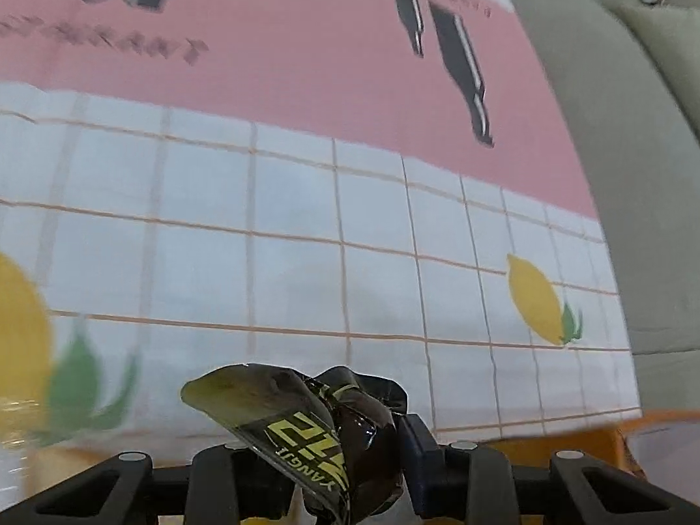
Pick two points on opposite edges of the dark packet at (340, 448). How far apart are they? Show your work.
Physical size ≈ 5.3 cm
Edge pixels: (266, 365), (390, 505)
Apparent size = √((390 - 266)² + (505 - 365)²) = 187 px
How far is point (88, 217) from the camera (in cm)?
19.0
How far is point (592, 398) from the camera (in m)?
0.316
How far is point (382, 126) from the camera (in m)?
0.294
